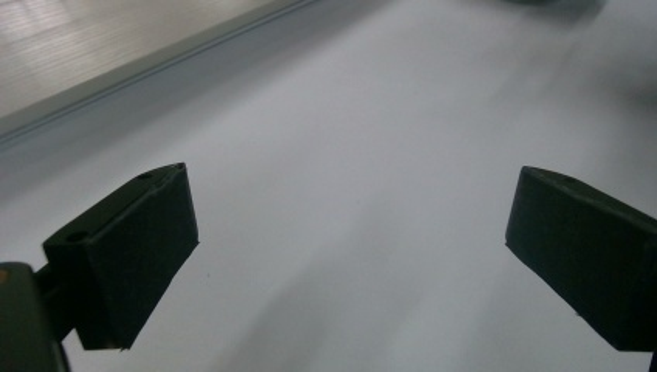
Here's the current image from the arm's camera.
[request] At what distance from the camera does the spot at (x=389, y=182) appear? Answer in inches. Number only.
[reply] 7.4
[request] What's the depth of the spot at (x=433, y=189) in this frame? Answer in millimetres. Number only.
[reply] 186
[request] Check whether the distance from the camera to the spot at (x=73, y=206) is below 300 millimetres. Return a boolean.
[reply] True
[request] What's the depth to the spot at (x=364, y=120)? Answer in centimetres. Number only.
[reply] 21.5
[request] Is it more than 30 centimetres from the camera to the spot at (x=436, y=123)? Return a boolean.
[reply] False
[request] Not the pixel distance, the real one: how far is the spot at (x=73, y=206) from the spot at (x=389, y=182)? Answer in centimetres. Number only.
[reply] 16.2
